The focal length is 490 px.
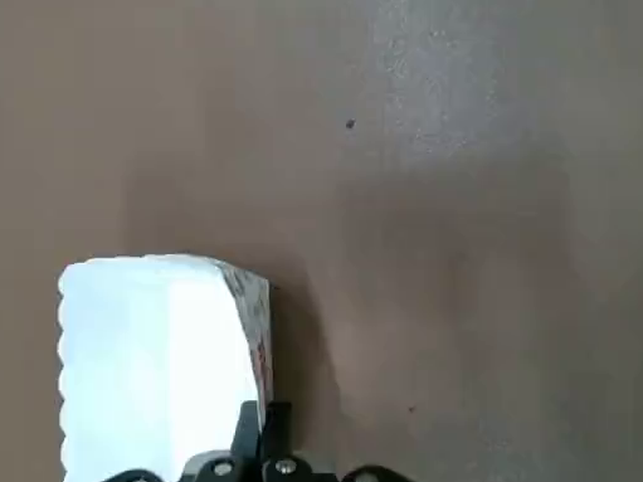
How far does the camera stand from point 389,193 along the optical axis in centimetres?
16.6

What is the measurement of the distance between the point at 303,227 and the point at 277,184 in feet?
0.06

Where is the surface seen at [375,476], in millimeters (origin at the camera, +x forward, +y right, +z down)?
(101, 11, 49)

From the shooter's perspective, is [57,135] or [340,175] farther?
[57,135]

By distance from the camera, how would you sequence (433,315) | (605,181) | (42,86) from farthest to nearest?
(42,86) > (433,315) > (605,181)

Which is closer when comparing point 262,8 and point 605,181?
point 605,181

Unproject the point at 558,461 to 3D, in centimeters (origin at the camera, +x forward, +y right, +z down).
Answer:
(16.0, 7.7, 7.2)

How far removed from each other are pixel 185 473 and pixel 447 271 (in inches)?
3.98

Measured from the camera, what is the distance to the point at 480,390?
165 millimetres

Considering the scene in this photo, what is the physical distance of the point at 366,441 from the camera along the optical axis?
0.18 meters

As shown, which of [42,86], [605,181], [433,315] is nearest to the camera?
[605,181]

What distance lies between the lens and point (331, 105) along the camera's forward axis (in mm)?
169

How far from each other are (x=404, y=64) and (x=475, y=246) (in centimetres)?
6.3

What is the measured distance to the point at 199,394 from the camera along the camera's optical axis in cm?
17.9

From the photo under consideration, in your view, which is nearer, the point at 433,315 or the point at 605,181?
the point at 605,181

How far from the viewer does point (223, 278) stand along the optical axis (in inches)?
6.07

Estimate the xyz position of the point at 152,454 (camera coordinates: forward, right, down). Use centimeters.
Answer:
(18.3, -6.5, 8.3)

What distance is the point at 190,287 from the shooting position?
17.5 centimetres

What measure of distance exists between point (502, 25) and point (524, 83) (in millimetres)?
19

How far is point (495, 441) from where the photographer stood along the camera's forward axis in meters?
0.17

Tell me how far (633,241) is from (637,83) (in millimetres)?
44

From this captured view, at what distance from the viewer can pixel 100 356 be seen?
0.586ft

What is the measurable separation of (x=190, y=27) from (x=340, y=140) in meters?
0.07
